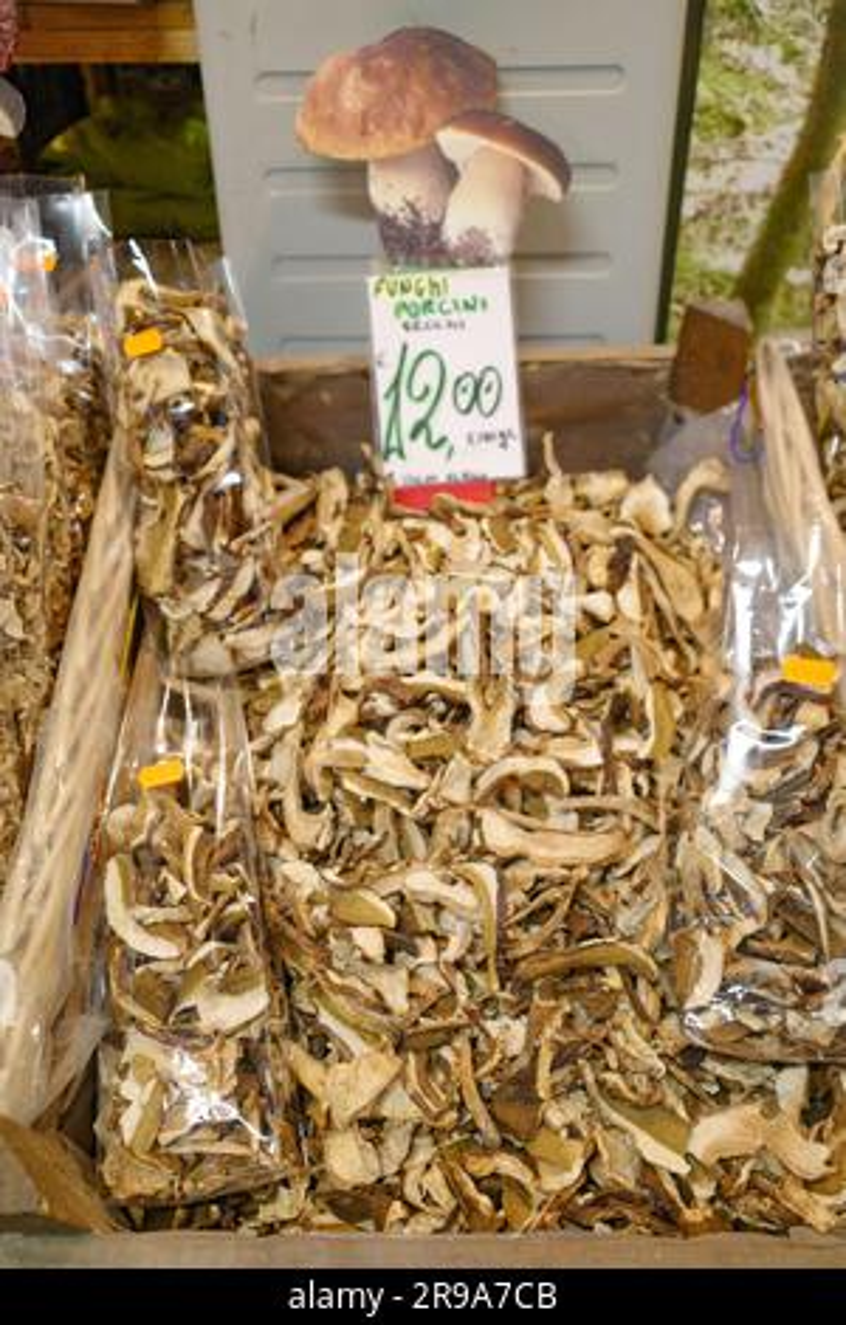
| length estimate for the price sign at [446, 376] | 12.5 centimeters |
| the price sign at [446, 376] z distance from camera | 113.3 centimeters |
| the price sign at [446, 376] span across | 8.2 centimeters |
